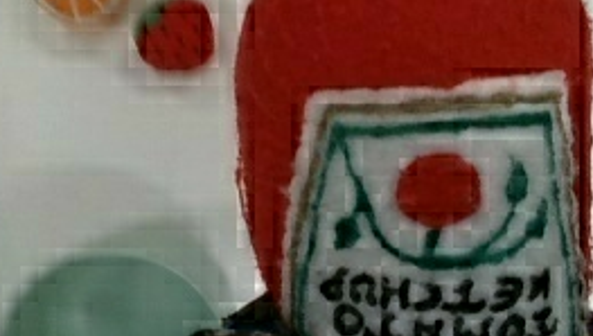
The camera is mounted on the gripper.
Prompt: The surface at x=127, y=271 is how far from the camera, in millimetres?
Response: 365 millimetres

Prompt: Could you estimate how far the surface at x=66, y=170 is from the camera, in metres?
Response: 0.373 metres

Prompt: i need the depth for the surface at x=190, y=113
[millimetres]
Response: 373 millimetres

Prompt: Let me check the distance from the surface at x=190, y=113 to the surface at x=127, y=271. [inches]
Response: 3.6 inches

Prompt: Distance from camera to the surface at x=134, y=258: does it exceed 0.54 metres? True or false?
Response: false

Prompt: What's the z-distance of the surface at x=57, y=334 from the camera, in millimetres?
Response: 360 millimetres

